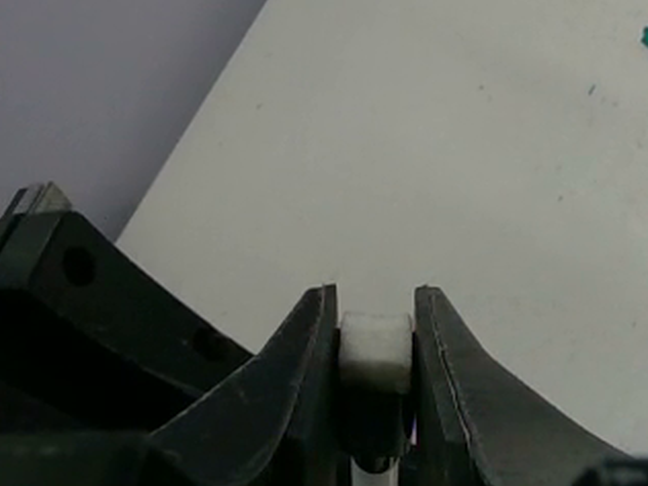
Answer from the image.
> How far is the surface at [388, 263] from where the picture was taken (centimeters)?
Estimated at 49.9 cm.
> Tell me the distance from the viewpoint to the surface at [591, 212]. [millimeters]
Its depth is about 408 mm.
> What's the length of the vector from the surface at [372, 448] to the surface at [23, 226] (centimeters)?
Roughly 8.2 cm.
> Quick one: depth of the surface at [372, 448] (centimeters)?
13.8 cm or so.
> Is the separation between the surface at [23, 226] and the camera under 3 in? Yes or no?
No.
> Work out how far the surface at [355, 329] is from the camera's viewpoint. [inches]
Its depth is about 5.1 in.
